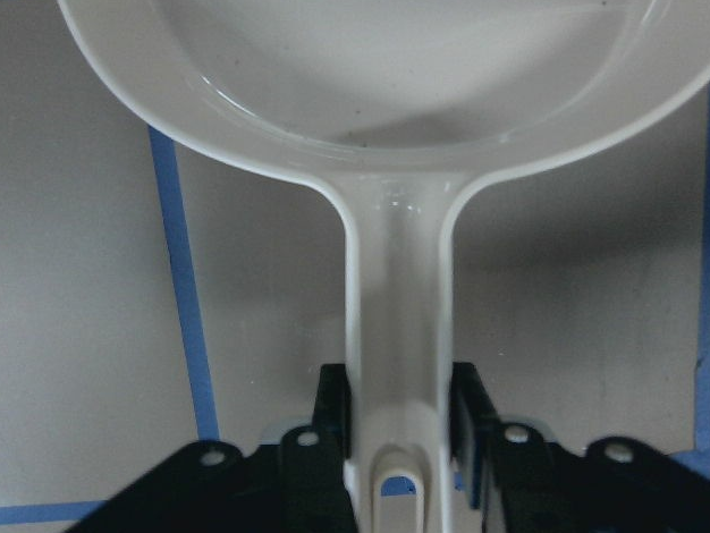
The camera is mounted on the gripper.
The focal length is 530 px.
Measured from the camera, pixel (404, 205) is 15.9 centimeters away.
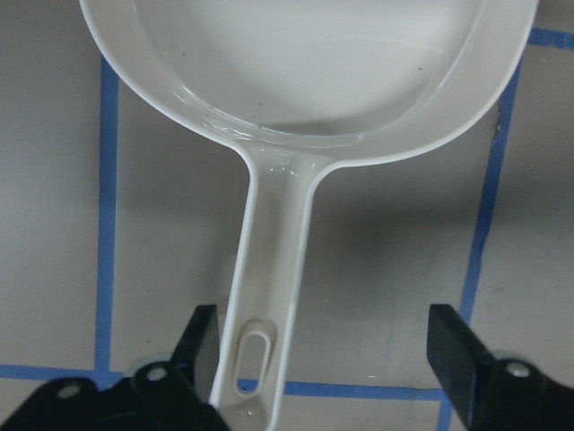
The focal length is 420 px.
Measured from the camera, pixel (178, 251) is 25.8 centimeters away.
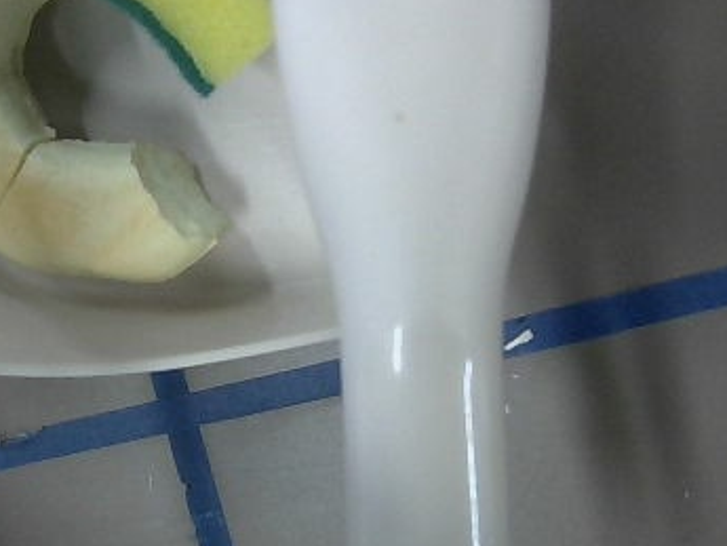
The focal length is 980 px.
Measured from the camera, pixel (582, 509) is 26.0 centimeters away.
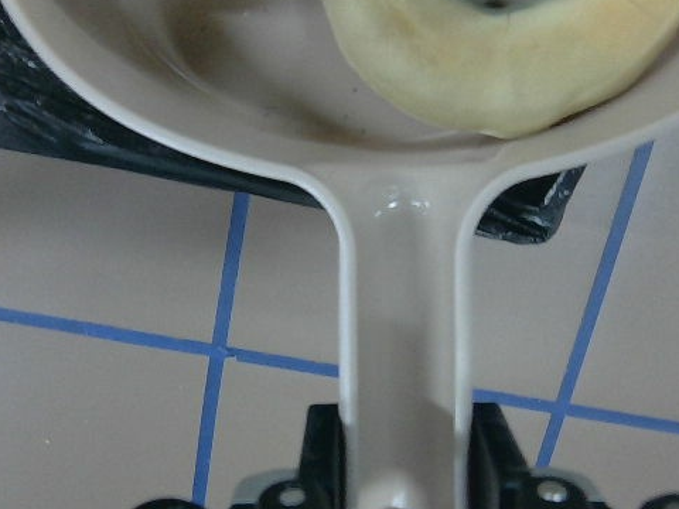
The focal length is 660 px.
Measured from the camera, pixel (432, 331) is 15.5 centimeters away.
